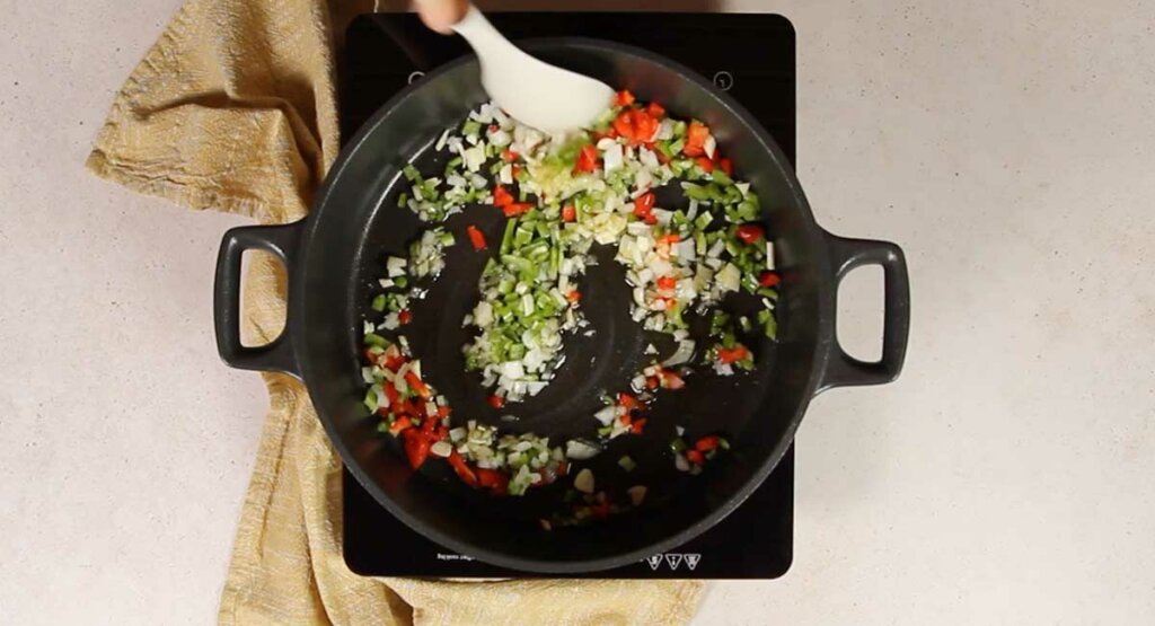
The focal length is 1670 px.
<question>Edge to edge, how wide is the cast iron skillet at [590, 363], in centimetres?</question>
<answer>32.8 centimetres.</answer>
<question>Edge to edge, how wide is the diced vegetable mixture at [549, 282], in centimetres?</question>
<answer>26.1 centimetres.</answer>
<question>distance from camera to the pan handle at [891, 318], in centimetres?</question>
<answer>94.7 centimetres.</answer>
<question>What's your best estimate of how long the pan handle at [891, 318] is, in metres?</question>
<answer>0.081 metres.</answer>
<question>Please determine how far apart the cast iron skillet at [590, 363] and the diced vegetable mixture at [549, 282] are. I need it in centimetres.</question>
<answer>5.7 centimetres.</answer>
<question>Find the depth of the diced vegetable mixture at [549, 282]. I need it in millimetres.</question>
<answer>1034 millimetres.</answer>
